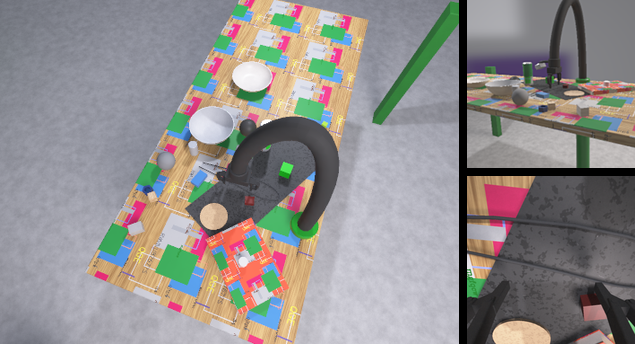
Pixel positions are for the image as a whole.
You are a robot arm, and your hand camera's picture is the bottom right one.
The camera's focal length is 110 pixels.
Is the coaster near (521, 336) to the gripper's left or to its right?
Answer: Left, as far as I can tell.
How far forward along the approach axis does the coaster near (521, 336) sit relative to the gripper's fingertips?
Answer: Close to 1.2 cm.
